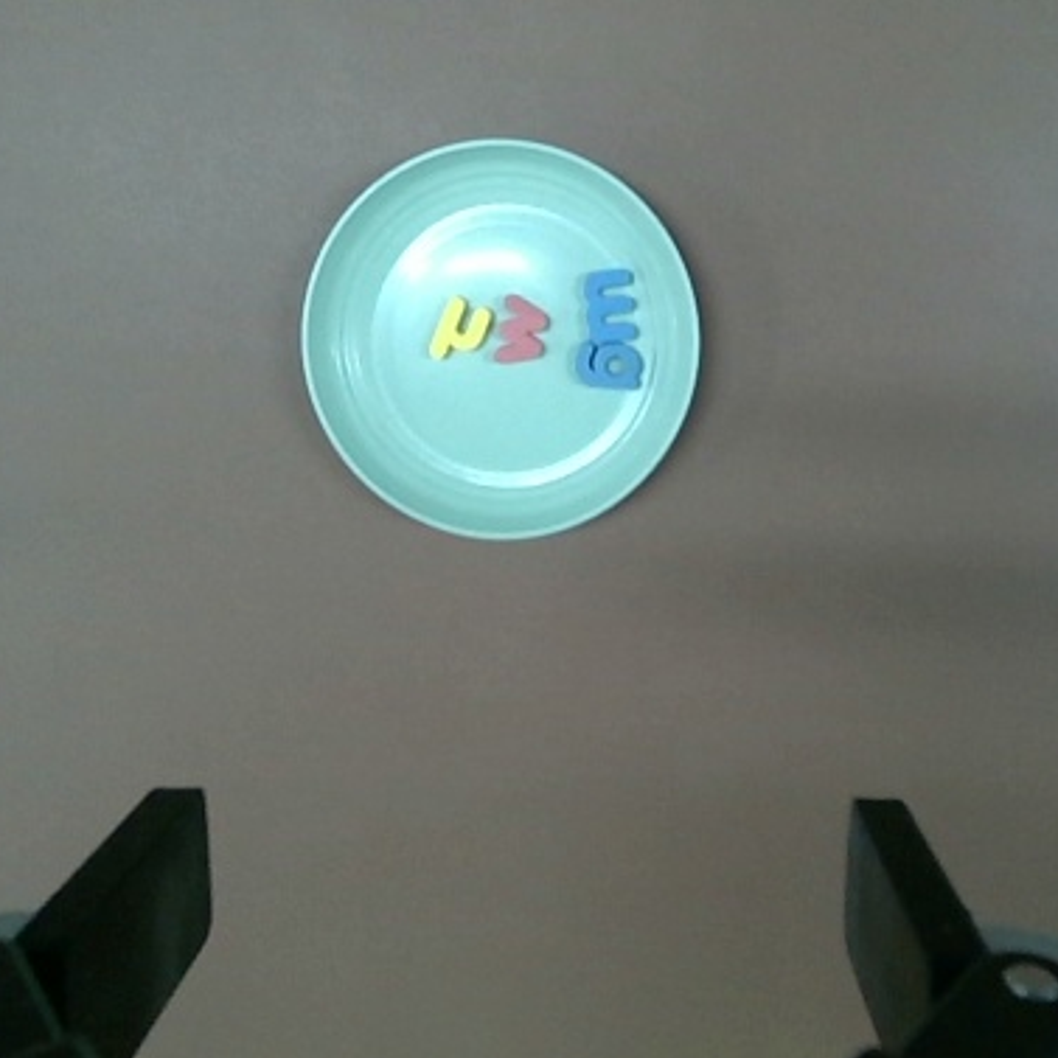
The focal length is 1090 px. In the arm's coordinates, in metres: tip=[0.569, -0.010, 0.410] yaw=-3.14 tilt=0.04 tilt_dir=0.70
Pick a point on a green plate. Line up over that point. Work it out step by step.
Green plate: pixel (498, 310)
Where the gripper would land: (601, 475)
Offset right in the image ≈ -0.053 m
Offset up in the image ≈ 0.085 m
Image right, in the arm's axes = (cos(yaw), sin(yaw)) = (cos(-3.14), sin(-3.14)) = (-1.000, -0.002)
Image up, in the arm's axes = (-sin(yaw), cos(yaw)) = (0.002, -1.000)
Move = offset right × image right + offset up × image up = -0.053 × (-1.000, -0.002) + 0.085 × (0.002, -1.000) = (0.053, -0.085) m
Goal = tip + move = (0.569, -0.010) + (0.053, -0.085) = (0.622, -0.095) m
Distance to move = √(0.053² + (-0.085)²) = 0.100 m
Already lined up (within 0.02 m)? 0.100 ≥ 0.02, so no
